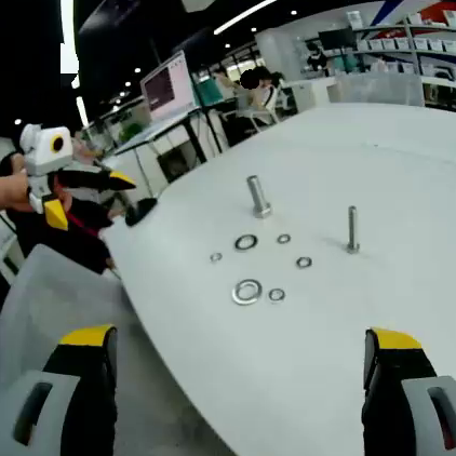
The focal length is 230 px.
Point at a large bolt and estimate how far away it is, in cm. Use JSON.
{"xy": [262, 208], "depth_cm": 35.4}
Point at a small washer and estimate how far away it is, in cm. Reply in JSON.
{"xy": [247, 291], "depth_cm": 25.2}
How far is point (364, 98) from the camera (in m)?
0.840
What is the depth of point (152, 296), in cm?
30.1
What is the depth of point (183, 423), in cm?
15.4
